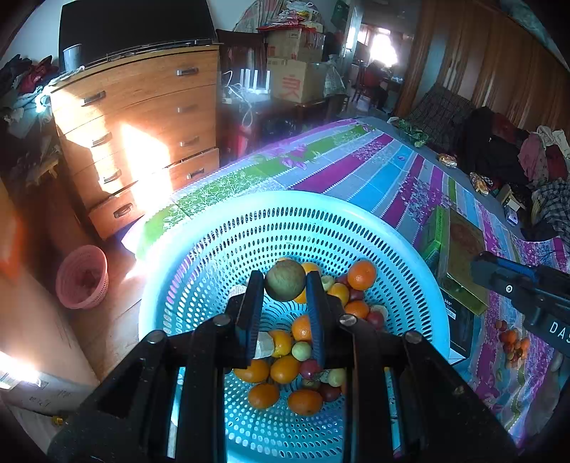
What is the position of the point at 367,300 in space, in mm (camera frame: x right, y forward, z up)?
(139, 319, -120)

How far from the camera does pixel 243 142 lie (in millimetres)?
1336

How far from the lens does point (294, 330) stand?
0.827 ft

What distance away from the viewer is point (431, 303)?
0.223 metres

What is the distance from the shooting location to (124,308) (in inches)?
26.26

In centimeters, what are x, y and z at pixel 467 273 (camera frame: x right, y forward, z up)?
(31.0, 26.1, -7.9)

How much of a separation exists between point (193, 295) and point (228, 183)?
0.938 ft

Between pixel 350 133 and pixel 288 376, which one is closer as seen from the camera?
pixel 288 376

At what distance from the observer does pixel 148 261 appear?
324 mm

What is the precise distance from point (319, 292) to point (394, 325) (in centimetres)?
25.4

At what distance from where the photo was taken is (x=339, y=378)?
8.10 inches

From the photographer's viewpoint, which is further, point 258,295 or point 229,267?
point 229,267

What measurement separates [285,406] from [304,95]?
1.667m

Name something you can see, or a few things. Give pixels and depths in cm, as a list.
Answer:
- green fruit (285,285): 11.2 cm

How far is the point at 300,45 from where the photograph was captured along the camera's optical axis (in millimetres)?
1127

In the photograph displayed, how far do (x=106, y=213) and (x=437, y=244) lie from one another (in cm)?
118.4

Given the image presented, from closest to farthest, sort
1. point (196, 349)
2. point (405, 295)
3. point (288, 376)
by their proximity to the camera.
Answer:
point (196, 349), point (288, 376), point (405, 295)

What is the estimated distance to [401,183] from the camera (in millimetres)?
637
